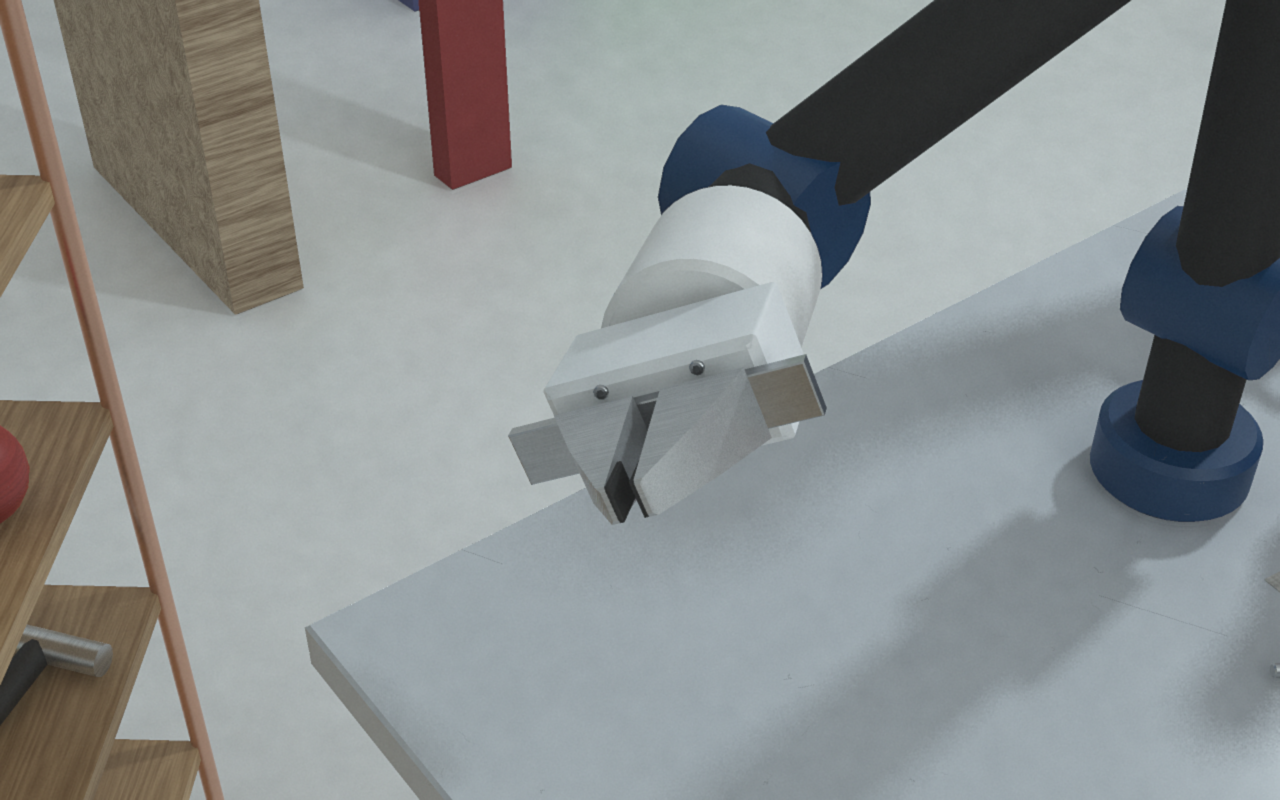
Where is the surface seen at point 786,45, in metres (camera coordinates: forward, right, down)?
(3.044, 0.274, -0.663)

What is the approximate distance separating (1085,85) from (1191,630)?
2.338 meters

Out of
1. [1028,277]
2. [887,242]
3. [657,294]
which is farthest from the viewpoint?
[887,242]

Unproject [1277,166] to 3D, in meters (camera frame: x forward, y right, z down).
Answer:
(0.691, 0.271, -0.099)

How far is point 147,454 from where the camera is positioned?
2132mm

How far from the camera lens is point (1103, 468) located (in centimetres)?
82.1

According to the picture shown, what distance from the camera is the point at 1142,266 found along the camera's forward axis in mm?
758

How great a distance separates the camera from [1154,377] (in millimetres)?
790

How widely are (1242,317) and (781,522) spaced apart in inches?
9.31

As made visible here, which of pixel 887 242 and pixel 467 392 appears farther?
pixel 887 242

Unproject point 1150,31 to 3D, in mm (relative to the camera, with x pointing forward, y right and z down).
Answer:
(3093, 971, -701)

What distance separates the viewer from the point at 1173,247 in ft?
2.466

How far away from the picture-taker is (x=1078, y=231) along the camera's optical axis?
2.553 metres

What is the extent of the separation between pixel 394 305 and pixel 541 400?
1.040ft

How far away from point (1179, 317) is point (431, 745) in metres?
0.390

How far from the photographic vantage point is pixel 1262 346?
74.4 cm

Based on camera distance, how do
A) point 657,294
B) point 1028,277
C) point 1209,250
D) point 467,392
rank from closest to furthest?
point 657,294 < point 1209,250 < point 1028,277 < point 467,392

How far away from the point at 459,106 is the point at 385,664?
192.1cm

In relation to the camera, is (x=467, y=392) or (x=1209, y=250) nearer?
(x=1209, y=250)

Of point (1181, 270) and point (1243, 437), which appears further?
point (1243, 437)

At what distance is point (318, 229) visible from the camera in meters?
2.552

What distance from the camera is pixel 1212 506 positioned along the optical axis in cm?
80.0

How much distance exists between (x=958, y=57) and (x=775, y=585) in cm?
27.0
